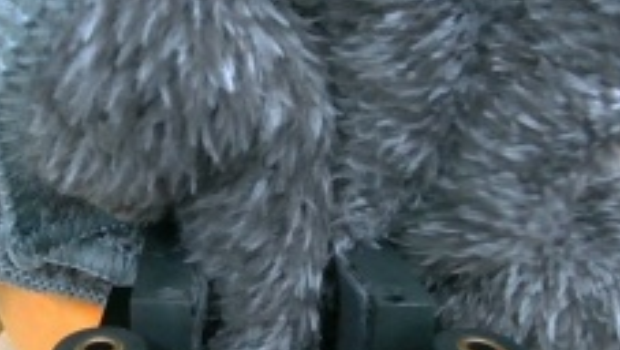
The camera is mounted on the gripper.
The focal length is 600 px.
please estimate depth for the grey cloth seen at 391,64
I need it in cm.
8.1 centimeters
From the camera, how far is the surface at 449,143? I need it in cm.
8.9 centimeters
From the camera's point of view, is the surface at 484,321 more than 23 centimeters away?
no
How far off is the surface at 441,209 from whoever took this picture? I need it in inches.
3.6 inches
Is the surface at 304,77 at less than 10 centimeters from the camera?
yes
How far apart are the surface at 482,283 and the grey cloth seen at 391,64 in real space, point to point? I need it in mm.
37 millimeters
